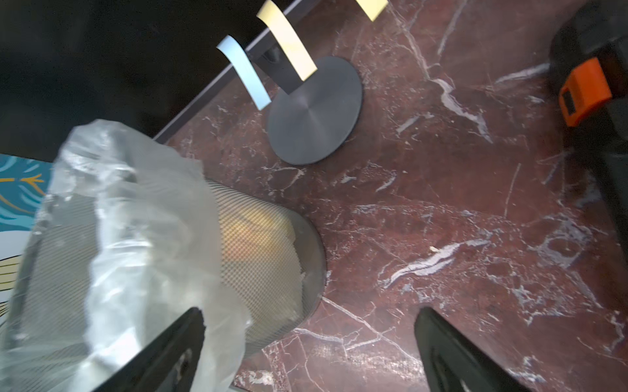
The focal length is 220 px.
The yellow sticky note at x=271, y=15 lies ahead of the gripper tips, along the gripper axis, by 0.209 meters.
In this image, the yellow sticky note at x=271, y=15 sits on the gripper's left.
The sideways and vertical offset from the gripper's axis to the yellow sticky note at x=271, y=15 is 0.040 meters left and 0.138 meters up.
